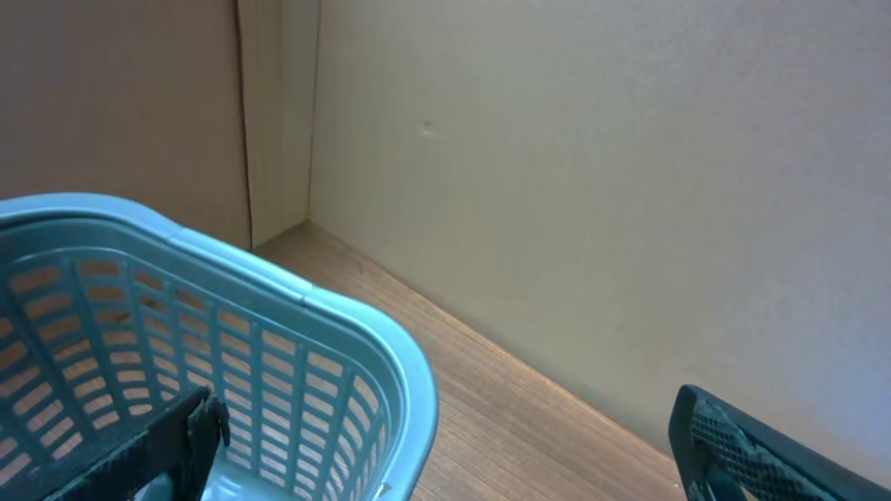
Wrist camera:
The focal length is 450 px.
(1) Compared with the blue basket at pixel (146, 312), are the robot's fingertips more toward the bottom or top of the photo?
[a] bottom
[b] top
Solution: a
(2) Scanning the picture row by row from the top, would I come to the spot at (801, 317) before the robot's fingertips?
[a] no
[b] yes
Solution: b
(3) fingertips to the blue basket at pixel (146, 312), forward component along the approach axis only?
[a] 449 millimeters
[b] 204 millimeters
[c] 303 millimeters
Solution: b
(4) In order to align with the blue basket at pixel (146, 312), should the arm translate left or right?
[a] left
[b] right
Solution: a
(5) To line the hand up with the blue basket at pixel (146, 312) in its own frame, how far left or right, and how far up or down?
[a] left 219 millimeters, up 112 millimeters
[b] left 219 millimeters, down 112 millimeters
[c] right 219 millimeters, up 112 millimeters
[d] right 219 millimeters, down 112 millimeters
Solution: b
